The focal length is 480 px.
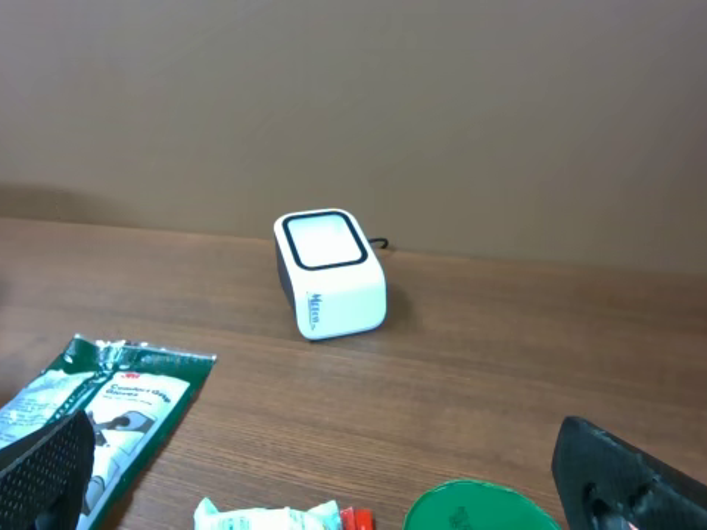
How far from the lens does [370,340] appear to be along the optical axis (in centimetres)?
45.3

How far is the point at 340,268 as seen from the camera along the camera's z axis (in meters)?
0.446

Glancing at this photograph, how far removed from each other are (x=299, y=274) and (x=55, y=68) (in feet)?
1.628

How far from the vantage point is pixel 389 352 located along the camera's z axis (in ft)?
1.433

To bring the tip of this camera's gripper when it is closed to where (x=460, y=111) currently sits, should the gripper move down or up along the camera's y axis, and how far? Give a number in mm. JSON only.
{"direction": "up", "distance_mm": 211}

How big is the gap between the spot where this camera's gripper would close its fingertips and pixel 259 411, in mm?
288

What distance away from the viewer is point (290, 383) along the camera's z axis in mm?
395

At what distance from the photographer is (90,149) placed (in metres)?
0.677

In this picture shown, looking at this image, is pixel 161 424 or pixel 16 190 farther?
pixel 16 190

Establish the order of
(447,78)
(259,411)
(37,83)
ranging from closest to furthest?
(259,411) → (447,78) → (37,83)

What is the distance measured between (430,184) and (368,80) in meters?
0.146

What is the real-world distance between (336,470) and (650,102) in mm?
487

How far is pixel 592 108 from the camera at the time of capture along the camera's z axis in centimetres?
52.8

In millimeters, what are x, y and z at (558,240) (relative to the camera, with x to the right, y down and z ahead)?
(252, -30, 603)

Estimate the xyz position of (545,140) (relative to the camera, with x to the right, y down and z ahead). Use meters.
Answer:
(0.216, -0.141, 0.552)

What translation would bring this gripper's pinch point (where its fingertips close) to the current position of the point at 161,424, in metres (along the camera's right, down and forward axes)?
(-0.133, 0.081, 0.243)

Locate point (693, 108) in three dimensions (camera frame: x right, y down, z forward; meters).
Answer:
(0.349, -0.162, 0.511)

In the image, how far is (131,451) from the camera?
12.06 inches

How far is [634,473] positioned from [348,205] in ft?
1.888

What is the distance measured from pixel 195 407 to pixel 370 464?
14.4 centimetres

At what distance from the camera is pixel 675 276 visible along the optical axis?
581 mm

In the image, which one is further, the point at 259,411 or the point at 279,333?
the point at 279,333

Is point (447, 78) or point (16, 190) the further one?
point (16, 190)

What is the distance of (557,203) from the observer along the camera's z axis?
58.2cm

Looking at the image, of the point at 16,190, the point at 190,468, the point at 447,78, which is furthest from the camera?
the point at 16,190

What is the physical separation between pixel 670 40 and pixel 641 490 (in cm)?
55.8

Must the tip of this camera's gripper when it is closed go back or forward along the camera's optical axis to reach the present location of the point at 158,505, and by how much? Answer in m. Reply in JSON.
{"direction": "forward", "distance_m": 0.193}
